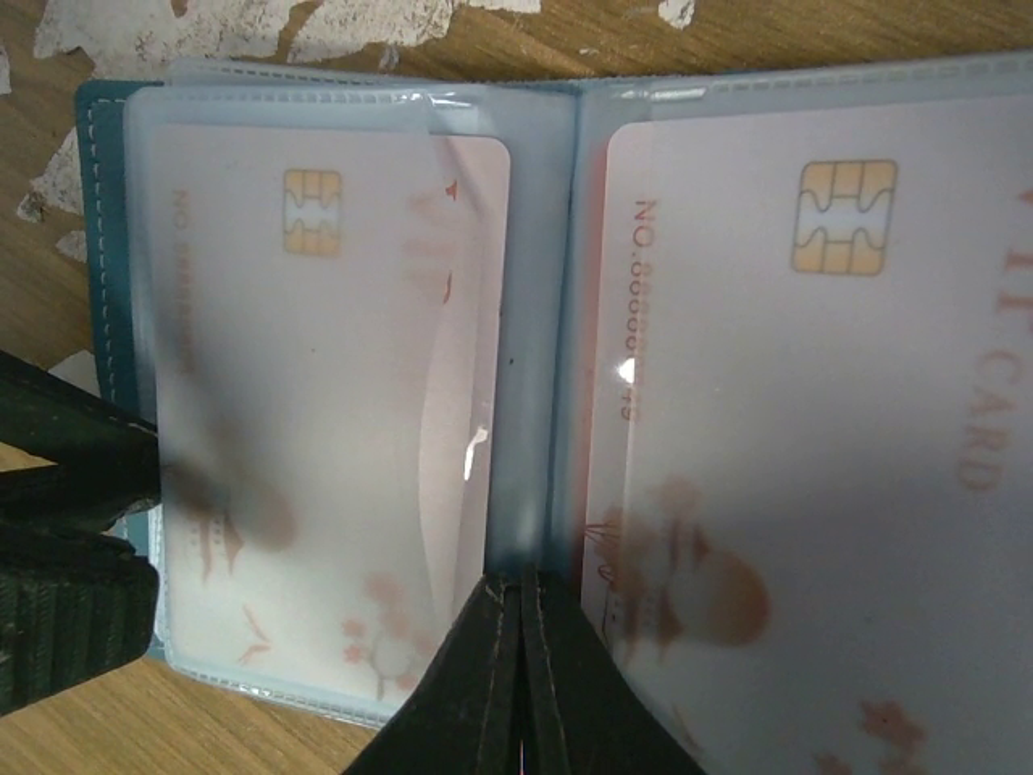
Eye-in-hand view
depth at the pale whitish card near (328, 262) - 86 mm
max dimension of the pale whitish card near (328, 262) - 87 mm
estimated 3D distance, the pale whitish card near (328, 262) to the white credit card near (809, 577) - 72 mm
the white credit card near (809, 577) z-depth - 71 mm
